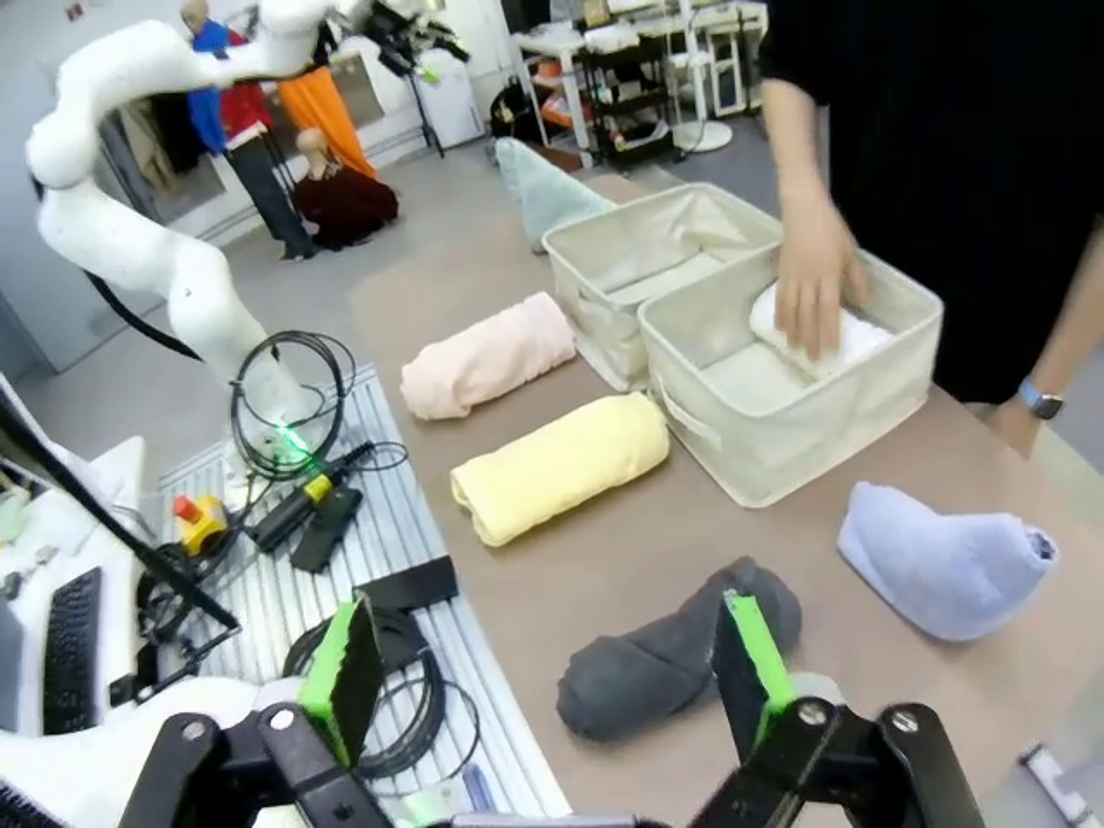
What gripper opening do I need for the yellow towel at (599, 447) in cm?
Probably around 8.9 centimetres.
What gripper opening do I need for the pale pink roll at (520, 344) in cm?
Probably around 9.5 centimetres.
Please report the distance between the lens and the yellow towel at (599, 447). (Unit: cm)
I'd estimate 63.4 centimetres.
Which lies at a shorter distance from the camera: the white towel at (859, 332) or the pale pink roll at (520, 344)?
It looks like the white towel is nearer.
